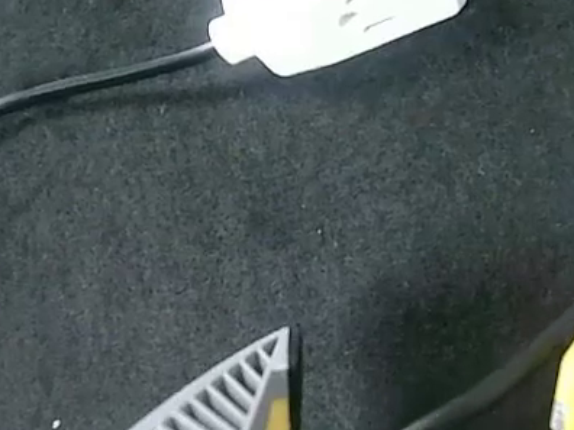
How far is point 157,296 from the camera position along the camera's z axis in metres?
0.168

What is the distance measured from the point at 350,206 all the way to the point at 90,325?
7.5 centimetres

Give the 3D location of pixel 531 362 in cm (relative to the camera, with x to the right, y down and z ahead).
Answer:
(5.0, 3.0, 13.1)

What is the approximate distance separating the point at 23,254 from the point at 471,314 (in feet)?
0.402

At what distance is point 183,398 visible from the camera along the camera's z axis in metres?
0.104

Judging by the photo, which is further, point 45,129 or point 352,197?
point 45,129

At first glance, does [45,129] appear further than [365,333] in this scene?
Yes

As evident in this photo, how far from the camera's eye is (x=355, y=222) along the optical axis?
0.151 metres

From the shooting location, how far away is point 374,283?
0.147 meters

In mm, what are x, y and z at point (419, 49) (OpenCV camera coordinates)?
(31, -38, 154)

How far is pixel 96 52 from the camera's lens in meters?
0.190

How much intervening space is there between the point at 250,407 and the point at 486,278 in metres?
0.062

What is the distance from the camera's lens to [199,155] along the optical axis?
171 mm

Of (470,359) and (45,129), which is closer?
(470,359)

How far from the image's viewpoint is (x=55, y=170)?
0.188m

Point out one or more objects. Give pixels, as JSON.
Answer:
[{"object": "black cord", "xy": [461, 406]}]

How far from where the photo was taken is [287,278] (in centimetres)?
15.5

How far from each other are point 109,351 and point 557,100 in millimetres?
123
